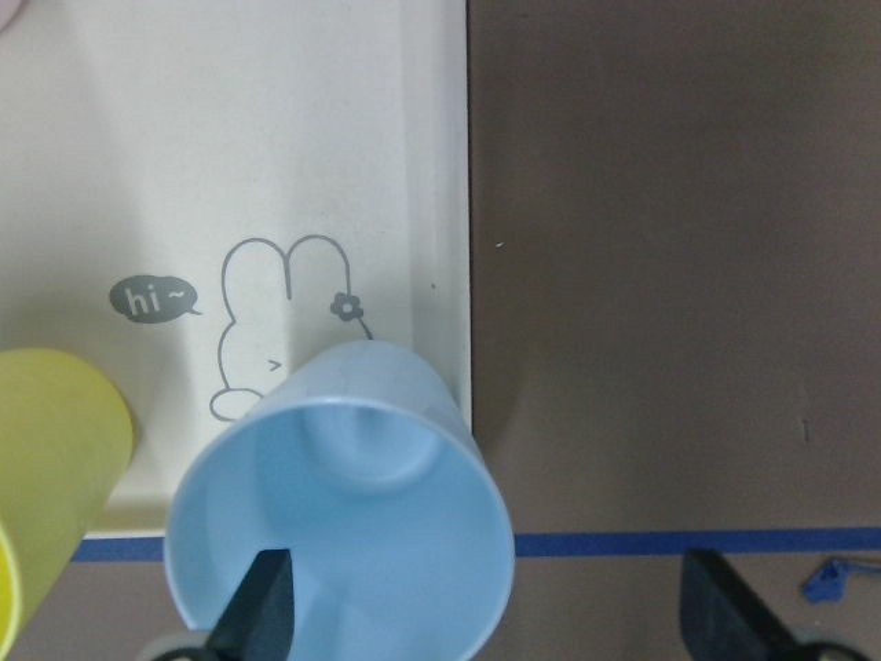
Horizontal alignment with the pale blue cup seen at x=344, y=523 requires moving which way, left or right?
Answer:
Left for the pale blue cup seen at x=344, y=523.
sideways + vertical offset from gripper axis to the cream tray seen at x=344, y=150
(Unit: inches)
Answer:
You'd move 1.7 inches to the left and 4.3 inches up.
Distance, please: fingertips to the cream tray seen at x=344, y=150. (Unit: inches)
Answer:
About 5.0 inches from the cream tray.
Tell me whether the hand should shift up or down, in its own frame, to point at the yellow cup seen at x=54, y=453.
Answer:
For pointing at the yellow cup seen at x=54, y=453, the required vertical shift in the end effector's frame is up.
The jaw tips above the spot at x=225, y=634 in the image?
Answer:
Yes.
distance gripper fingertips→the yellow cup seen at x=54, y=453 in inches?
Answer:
roughly 4.6 inches
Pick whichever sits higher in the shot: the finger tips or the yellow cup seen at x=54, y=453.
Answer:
The yellow cup seen at x=54, y=453 is higher in the shot.
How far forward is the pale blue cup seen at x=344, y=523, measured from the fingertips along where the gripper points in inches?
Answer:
Approx. 1.6 inches.
